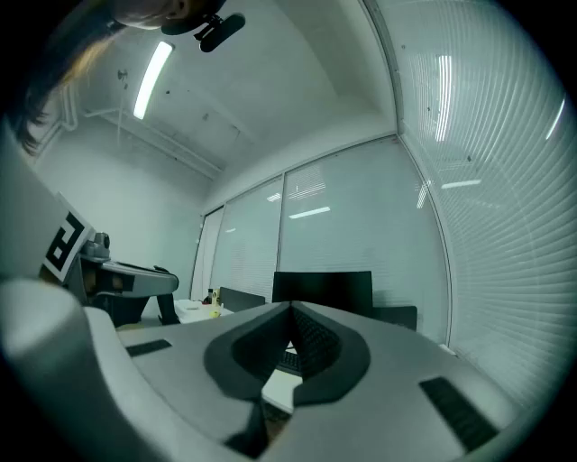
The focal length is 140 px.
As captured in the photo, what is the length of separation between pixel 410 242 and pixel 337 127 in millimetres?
1405

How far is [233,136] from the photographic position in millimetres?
2246

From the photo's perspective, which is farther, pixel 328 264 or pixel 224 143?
pixel 224 143

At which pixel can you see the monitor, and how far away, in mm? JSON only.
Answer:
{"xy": [323, 289], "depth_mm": 745}

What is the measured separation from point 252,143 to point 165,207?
219.6cm

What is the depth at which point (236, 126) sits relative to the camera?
202.6 centimetres

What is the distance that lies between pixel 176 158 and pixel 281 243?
334.8 cm

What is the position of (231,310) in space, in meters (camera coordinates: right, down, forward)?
(-0.653, 0.860, 1.314)

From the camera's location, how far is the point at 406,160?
31.36 inches

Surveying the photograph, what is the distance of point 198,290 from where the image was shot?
2.013 metres

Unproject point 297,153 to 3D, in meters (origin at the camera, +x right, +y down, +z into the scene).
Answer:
(0.079, -0.954, 1.508)

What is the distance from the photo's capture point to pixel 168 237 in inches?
83.72

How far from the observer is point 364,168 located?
989 millimetres

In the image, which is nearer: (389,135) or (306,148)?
(389,135)

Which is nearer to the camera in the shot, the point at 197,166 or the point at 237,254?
the point at 237,254

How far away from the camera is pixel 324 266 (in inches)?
37.80

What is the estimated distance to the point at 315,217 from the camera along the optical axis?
1.129 meters

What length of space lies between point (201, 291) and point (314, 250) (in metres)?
2.076
